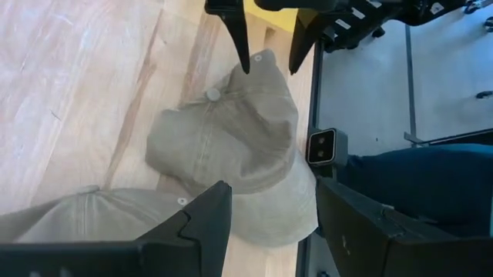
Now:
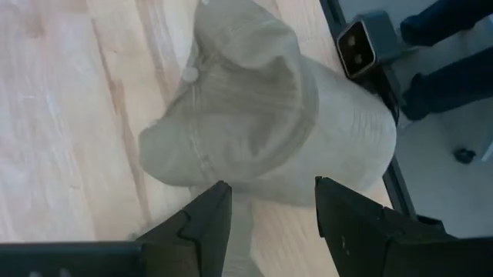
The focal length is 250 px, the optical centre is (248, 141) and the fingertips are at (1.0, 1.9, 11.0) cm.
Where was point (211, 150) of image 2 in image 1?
[214, 154]
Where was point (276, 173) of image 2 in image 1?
[246, 197]
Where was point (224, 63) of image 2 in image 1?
[239, 103]
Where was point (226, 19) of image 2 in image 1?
[265, 79]
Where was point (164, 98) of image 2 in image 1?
[181, 97]
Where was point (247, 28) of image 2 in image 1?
[275, 93]
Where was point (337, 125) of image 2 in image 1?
[297, 187]
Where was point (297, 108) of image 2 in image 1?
[284, 160]
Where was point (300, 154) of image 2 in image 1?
[266, 193]
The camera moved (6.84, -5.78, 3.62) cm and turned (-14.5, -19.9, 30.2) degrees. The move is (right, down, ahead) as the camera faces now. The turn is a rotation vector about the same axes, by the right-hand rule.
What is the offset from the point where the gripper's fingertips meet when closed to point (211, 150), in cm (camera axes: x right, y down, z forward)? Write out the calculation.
Match in image 1: (214, 154)
Lens distortion: small
Corrected for the turn = (214, 154) rotated by (14.5, 19.9, -30.2) degrees = (293, 85)
Shift in x = 293 − 211 = 82 px
Pixels from centre = 293 − 248 = 45 px
Depth = (focal length × move right − pixels from centre × move ahead) / shift = (250 × 6.84 − 45 × 3.62) / 82 = (1710 − 162.9) / 82 = 1547.1 / 82 = 18.9 cm
Right of the camera = (x − centre x) × depth / focal length = (211 − 248) × 18.9 / 250 = -2.8 cm
Down from the camera = (y − centre y) × depth / focal length = (150 − 141) × 18.9 / 250 = 0.7 cm
From the fingertips = (right, down, depth) − fingertips = (-2.8, 0.7, 18.9) − (1.0, 1.9, 11.0) = (-3.8, -1.2, 7.9) cm
Would closing now pinch that exact spot? no
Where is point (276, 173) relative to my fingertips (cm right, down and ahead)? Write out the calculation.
Match in image 1: (246, 197)
Lens distortion: small
Corrected for the turn = (246, 197) rotated by (14.5, 19.9, -30.2) degrees = (345, 106)
Shift in x = 345 − 276 = 69 px
Pixels from centre = 345 − 248 = 97 px
Depth = (focal length × move right − pixels from centre × move ahead) / shift = (250 × 6.84 − 97 × 3.62) / 69 = (1710 − 351.14) / 69 = 1358.86 / 69 = 19.7 cm
Right of the camera = (x − centre x) × depth / focal length = (276 − 248) × 19.7 / 250 = 2.2 cm
Down from the camera = (y − centre y) × depth / focal length = (173 − 141) × 19.7 / 250 = 2.5 cm
From the fingertips = (right, down, depth) − fingertips = (2.2, 2.5, 19.7) − (1.0, 1.9, 11.0) = (1.2, 0.6, 8.7) cm
Would closing now pinch that exact spot? no
